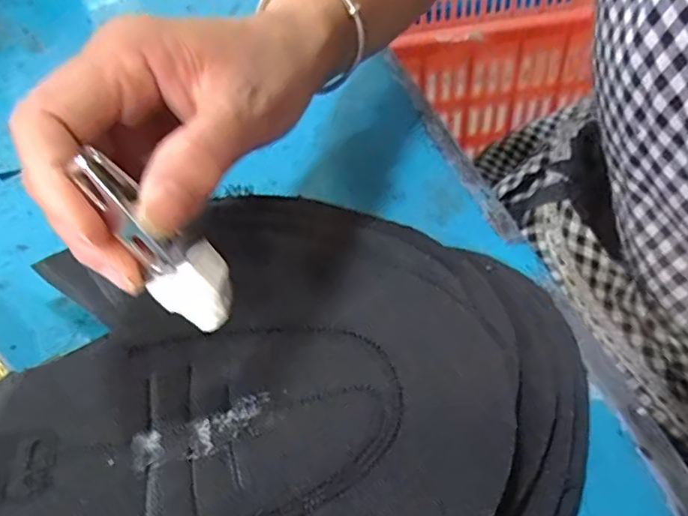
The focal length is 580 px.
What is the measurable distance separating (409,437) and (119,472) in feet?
0.312

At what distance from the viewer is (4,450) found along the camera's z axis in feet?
0.643

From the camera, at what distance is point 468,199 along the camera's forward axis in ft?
1.017

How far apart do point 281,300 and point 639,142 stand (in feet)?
0.525

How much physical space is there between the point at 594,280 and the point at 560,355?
11.5 cm

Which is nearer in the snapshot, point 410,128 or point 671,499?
point 671,499

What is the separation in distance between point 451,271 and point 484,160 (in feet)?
0.767

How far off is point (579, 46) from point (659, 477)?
0.588 meters

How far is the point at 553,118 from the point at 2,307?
427 mm

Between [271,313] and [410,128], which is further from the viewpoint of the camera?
[410,128]

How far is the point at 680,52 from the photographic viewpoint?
203 millimetres

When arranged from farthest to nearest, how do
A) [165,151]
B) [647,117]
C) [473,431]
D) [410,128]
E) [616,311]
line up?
1. [410,128]
2. [616,311]
3. [647,117]
4. [473,431]
5. [165,151]

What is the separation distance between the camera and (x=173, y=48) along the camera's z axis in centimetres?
19.1

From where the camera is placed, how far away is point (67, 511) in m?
0.179

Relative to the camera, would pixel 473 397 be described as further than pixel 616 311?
No

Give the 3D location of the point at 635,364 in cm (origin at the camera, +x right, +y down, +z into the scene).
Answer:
(15.7, 5.8, 31.2)

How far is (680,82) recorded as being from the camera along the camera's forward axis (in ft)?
0.673

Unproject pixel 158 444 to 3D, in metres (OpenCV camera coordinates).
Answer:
(-0.062, 0.063, 0.196)

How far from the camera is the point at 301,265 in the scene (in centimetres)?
24.8

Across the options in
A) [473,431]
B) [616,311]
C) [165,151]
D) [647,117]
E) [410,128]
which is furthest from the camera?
[410,128]

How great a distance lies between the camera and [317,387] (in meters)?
0.209

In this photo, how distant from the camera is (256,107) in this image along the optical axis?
19.3 cm

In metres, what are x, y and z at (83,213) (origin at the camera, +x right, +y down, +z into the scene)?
(-0.073, -0.013, 0.163)
